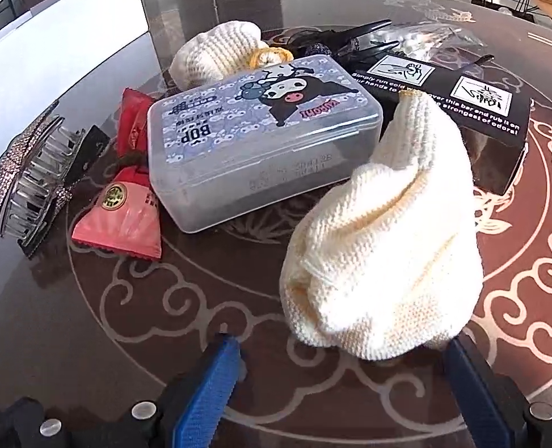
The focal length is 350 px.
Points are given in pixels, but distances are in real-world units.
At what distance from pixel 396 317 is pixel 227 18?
392 mm

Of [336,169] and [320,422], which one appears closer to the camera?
[320,422]

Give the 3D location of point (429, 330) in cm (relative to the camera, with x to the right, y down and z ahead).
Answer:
(4.5, 3.2, 9.2)

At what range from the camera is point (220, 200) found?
13.5 centimetres

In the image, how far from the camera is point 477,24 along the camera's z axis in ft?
0.99

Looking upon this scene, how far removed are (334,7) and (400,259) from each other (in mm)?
369

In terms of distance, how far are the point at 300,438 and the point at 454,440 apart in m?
0.05

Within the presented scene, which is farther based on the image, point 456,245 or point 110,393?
point 110,393

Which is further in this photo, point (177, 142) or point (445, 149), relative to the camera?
point (177, 142)

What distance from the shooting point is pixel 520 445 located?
0.169 ft

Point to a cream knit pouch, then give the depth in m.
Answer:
(388,256), 0.087 m

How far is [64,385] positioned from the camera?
0.409 ft

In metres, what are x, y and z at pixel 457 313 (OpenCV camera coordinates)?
(0.054, 0.027, 0.093)

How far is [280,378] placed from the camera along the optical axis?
116 mm

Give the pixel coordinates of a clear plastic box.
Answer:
(264,142)

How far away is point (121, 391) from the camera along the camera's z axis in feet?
0.40

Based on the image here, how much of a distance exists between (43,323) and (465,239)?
0.630 feet

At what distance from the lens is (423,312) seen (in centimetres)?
9.2

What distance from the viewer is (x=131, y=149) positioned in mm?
172
